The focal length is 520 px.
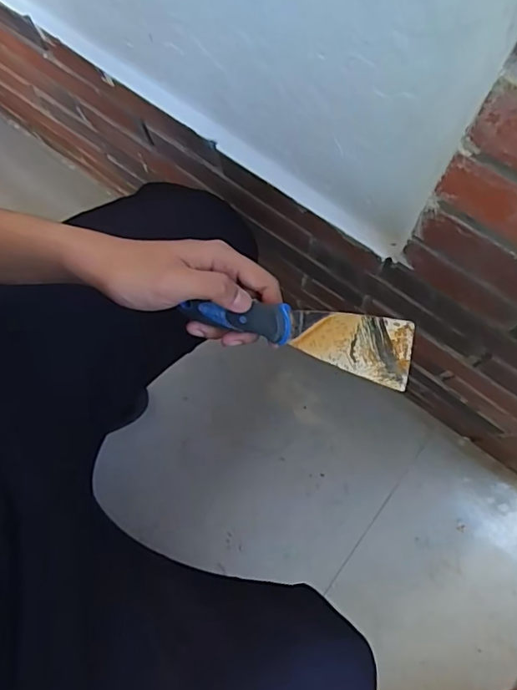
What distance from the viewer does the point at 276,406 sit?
0.885 m

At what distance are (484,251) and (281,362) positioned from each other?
54.2 cm

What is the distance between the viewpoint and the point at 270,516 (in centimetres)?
85.0

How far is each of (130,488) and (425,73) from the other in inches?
30.19

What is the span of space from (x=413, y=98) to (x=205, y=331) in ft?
0.747

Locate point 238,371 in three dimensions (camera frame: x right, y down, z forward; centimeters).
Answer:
(-2.7, 4.5, 89.0)

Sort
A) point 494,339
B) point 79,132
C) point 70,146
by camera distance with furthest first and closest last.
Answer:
point 70,146, point 79,132, point 494,339

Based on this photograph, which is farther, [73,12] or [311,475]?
[311,475]

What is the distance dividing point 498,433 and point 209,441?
456 mm

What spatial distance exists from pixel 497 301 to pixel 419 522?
525mm

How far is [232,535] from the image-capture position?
0.845 meters

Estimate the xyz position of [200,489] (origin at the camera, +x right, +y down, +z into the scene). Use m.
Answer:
(-0.088, 0.238, 0.874)

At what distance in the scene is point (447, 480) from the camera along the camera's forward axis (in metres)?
0.832

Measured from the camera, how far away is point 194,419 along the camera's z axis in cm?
89.5

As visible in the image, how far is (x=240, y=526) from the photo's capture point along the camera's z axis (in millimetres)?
850

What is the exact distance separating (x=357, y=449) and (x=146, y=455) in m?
0.349

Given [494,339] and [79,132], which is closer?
[494,339]

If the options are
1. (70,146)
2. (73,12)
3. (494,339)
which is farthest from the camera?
(70,146)

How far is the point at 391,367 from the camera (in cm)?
34.0

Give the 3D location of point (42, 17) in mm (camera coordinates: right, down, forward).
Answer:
(-225, -347, 572)

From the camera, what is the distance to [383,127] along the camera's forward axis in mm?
351

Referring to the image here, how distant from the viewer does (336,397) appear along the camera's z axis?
0.865m

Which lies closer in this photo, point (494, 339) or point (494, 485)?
point (494, 339)
